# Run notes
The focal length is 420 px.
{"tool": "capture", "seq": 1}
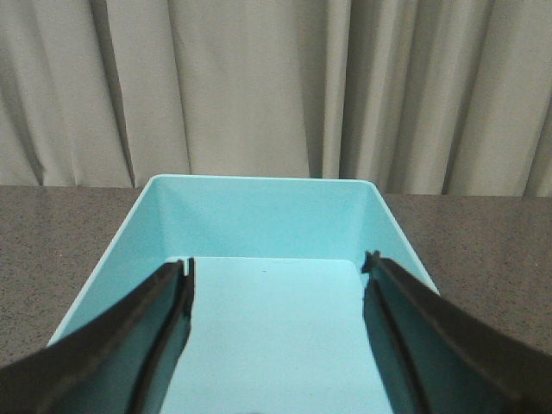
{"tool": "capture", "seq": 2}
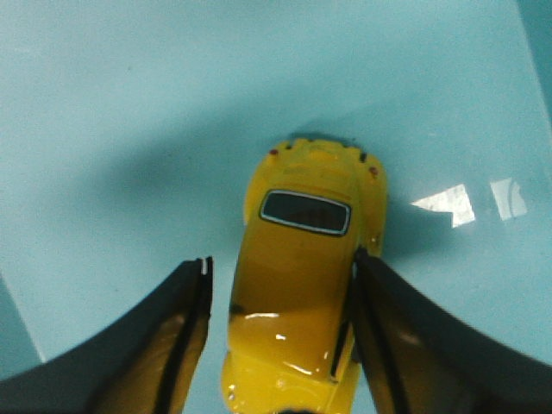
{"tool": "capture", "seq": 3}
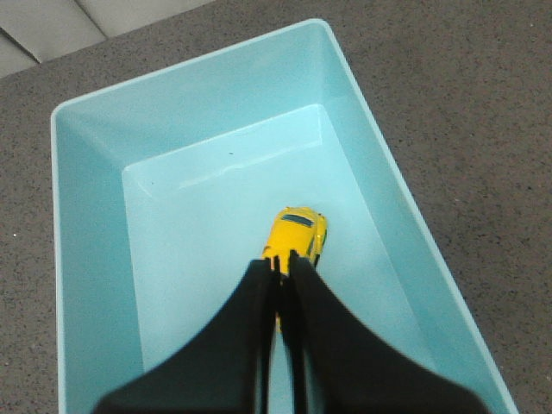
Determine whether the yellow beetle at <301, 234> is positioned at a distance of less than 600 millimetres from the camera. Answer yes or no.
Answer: yes
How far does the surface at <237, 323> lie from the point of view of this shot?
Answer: The surface at <237, 323> sits about 83 millimetres away.
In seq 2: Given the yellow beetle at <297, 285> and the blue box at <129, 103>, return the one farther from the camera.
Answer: My answer is the blue box.
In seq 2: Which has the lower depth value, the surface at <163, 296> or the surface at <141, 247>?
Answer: The surface at <163, 296>.
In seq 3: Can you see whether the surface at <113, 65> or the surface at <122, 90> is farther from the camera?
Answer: I'd go with the surface at <113, 65>.
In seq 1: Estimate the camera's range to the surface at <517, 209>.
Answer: Somewhere near 657 millimetres.
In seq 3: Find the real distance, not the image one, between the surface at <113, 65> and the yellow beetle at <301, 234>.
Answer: The distance is about 334 millimetres.
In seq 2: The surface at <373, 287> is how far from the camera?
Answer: About 105 millimetres.
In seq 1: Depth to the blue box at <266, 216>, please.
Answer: About 472 millimetres.
